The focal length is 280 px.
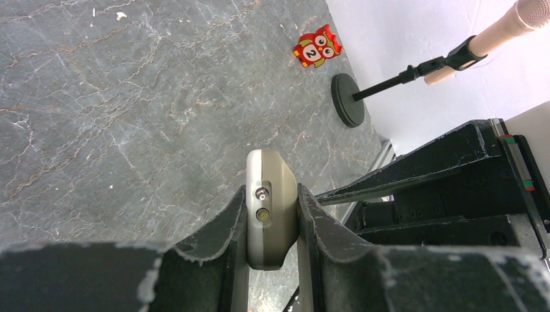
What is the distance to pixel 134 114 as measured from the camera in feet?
0.79

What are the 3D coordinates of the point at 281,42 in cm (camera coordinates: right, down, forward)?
(0.4, -18.1, 44.5)

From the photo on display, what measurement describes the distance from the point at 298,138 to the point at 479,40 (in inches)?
12.50

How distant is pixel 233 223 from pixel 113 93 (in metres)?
0.20

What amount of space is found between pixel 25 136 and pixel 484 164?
0.916 feet

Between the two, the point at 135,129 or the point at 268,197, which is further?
the point at 135,129

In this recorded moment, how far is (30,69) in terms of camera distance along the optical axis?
191mm

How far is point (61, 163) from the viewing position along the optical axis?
0.634ft

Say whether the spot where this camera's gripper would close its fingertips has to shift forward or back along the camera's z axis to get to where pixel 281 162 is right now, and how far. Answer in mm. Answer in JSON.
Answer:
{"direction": "back", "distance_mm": 36}

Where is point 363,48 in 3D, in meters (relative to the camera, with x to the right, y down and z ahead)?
(0.206, -0.264, 0.682)

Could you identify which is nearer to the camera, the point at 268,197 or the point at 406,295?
the point at 406,295

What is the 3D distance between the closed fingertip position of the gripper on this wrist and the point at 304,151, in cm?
28.3

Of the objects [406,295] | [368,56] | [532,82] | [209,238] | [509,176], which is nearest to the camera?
[406,295]

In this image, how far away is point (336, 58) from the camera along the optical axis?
59.6cm

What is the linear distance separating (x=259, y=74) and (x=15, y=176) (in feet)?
0.92

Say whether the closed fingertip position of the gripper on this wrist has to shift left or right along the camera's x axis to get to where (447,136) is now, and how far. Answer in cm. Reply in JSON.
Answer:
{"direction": "right", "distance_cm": 9.5}

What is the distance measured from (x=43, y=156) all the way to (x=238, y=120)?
0.19 m

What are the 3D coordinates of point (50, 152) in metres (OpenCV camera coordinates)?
(-0.157, -0.003, 0.190)

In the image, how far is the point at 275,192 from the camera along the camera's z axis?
0.11 m

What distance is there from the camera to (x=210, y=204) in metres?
0.28

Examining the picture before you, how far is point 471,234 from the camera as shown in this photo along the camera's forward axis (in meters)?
0.14

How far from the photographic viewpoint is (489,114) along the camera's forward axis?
609 mm

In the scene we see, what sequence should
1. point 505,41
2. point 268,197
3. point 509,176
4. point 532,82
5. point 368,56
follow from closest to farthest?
point 268,197, point 509,176, point 505,41, point 532,82, point 368,56

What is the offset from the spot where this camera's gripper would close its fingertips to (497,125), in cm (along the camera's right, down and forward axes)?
(12.0, -3.6, 0.1)

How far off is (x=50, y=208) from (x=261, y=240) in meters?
0.16

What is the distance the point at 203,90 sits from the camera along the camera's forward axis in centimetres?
30.4
